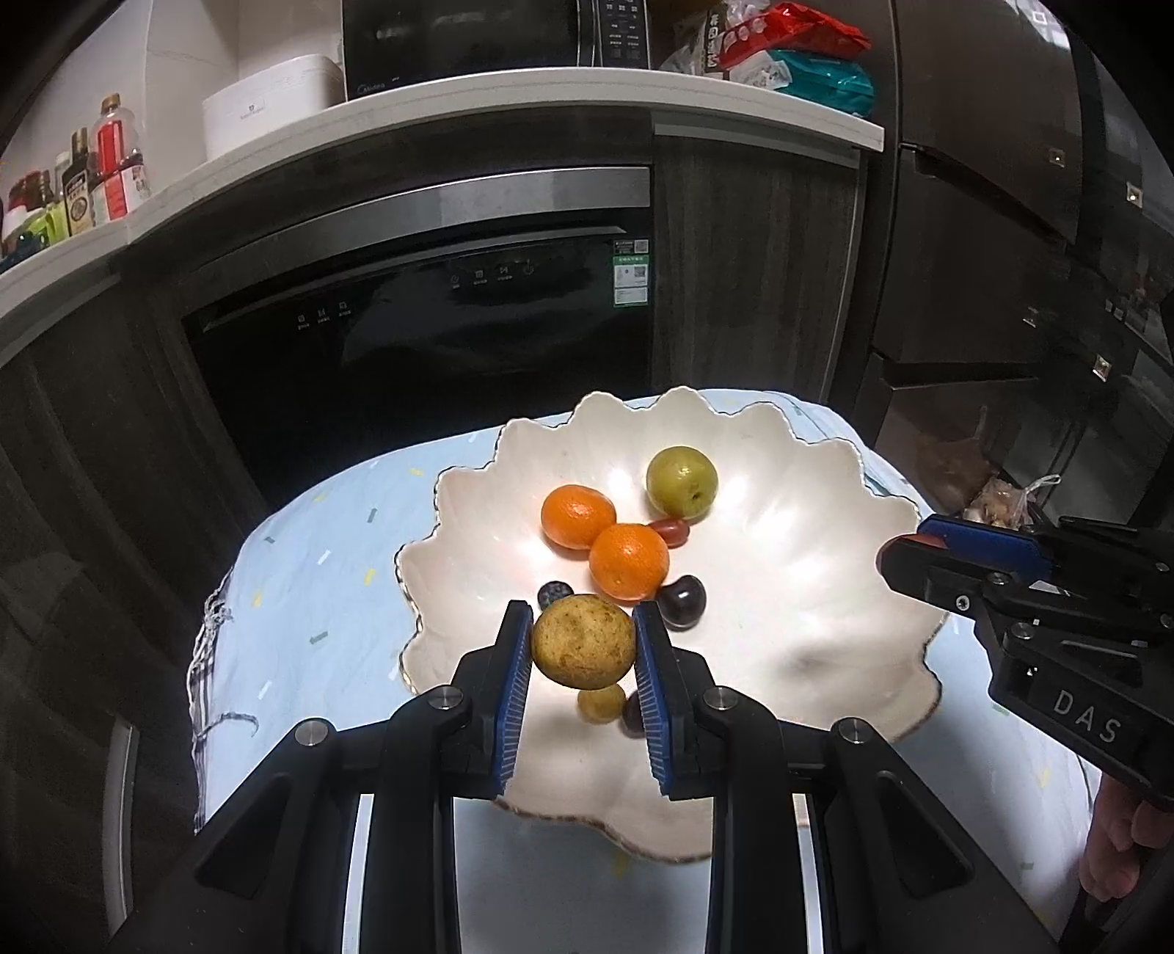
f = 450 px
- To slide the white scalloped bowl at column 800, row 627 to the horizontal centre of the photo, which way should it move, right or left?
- left
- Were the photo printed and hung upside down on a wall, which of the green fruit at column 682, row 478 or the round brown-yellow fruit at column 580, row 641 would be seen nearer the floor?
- the green fruit
